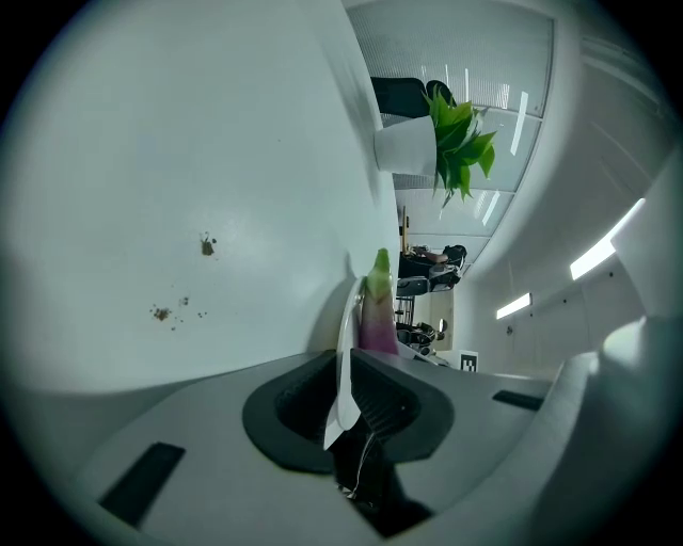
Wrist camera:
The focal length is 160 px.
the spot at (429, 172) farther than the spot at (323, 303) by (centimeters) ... 11.2
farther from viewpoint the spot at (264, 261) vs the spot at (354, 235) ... spot at (354, 235)
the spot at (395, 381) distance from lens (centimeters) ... 6.4
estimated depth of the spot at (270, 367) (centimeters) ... 7.0
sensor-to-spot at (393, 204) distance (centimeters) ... 45.7
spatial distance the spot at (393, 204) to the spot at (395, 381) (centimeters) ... 48.6
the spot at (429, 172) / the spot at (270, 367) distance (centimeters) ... 31.7
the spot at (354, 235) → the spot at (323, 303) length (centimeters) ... 8.3
